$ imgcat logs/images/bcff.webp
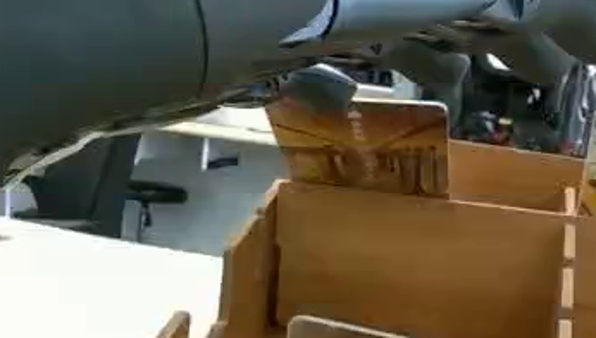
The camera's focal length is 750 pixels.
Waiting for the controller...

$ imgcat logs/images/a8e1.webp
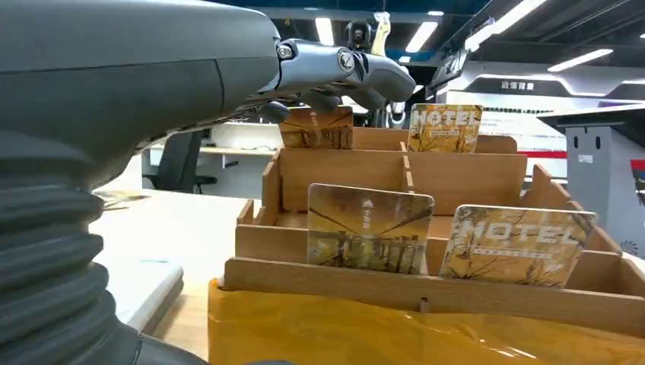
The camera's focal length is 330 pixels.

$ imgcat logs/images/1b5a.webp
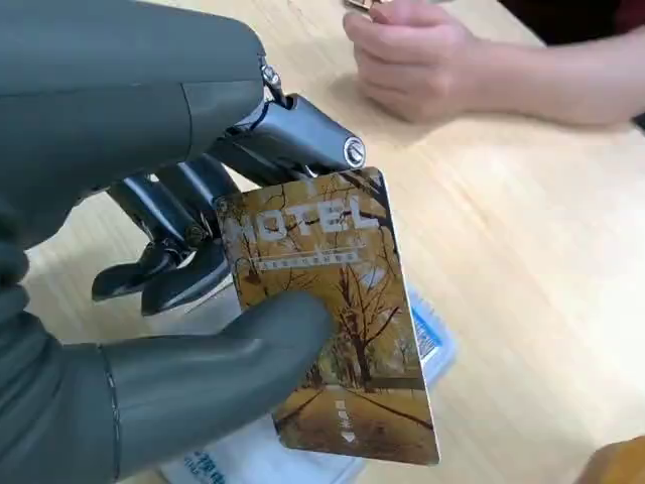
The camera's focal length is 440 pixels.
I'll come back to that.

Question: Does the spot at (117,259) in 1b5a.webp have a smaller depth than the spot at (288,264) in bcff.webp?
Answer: yep

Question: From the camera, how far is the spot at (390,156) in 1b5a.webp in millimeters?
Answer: 282

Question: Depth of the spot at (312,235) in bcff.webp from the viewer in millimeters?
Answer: 244

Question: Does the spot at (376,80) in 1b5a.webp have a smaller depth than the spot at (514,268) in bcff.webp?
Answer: nope

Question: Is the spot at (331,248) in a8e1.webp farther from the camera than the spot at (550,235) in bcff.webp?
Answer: nope

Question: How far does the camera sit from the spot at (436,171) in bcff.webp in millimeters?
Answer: 226

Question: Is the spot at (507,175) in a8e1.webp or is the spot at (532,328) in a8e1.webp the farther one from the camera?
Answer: spot at (507,175) in a8e1.webp

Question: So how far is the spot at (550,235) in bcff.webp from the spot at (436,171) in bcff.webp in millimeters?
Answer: 41

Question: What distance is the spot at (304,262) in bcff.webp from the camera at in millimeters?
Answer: 246

